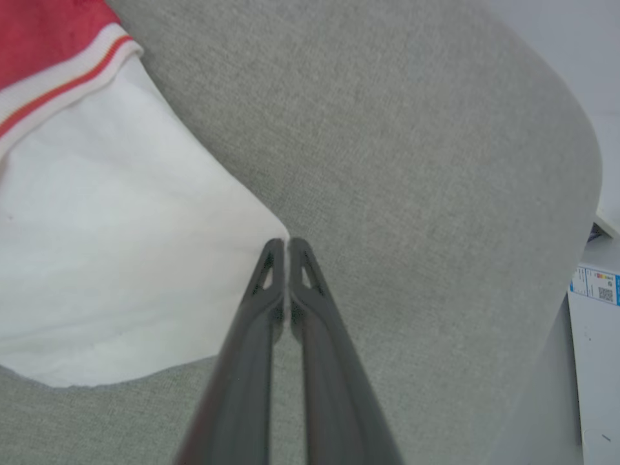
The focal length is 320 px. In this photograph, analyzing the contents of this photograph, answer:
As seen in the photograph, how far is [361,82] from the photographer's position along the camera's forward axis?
0.17 m

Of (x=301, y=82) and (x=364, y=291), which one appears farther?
(x=364, y=291)

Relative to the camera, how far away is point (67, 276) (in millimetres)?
117

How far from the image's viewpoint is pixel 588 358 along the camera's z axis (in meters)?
0.82

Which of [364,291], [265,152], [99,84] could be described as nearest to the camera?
[99,84]

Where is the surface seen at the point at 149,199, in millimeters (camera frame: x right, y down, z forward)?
(-67, -14, 126)

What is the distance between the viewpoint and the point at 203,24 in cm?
13.8

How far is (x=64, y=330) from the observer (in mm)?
121

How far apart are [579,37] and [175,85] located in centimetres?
45.0

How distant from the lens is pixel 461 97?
0.655ft

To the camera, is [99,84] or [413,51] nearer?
[99,84]

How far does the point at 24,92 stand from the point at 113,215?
0.06m

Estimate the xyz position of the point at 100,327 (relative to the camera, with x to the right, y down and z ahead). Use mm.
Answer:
(-90, 41, 127)

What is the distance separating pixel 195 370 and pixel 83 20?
16.1cm

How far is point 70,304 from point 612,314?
38.18 inches

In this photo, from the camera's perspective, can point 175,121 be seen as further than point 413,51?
No

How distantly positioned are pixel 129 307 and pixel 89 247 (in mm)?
30

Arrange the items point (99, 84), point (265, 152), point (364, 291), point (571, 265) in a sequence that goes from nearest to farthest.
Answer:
point (99, 84), point (265, 152), point (364, 291), point (571, 265)

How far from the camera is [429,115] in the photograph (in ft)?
0.62

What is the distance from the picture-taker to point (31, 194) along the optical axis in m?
0.11

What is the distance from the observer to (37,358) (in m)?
0.12

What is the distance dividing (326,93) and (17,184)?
144mm

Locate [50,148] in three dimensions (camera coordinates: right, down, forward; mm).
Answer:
(-104, -34, 114)
